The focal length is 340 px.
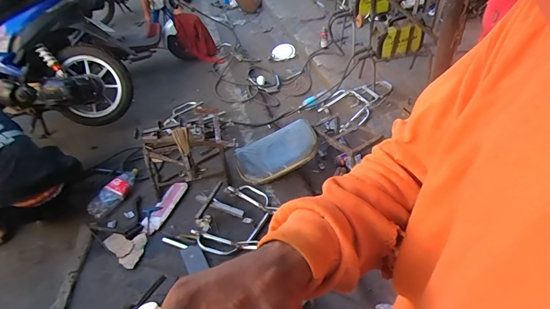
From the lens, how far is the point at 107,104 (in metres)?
2.238

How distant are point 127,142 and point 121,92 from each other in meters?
0.346

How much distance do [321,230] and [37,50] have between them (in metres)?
2.218

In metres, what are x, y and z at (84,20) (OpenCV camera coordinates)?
(-1.170, -0.824, 2.066)

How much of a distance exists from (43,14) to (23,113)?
61.3 centimetres

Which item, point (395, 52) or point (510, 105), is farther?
point (395, 52)

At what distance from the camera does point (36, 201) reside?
1450 mm

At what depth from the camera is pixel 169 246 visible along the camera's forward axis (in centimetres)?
157.0

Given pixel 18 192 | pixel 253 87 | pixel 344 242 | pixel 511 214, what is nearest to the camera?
pixel 511 214

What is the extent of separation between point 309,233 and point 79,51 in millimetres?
2256

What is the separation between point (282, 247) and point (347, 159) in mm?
1840

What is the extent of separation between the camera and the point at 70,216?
1.643m

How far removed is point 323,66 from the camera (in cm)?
286.6

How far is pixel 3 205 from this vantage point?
1.376 m

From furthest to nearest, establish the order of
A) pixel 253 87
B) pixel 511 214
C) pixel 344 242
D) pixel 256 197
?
pixel 253 87, pixel 256 197, pixel 344 242, pixel 511 214

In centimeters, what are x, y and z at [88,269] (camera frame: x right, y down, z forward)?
(-81.8, 50.8, 147.7)

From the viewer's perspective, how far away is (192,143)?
1.706m

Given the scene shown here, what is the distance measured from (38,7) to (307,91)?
1866 millimetres

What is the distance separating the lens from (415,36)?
217.9 cm

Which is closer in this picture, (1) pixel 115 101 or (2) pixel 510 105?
(2) pixel 510 105

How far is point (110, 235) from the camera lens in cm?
160.8

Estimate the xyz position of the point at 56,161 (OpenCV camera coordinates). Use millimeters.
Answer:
(-1012, 34, 1555)

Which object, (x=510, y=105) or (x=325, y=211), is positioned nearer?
(x=510, y=105)
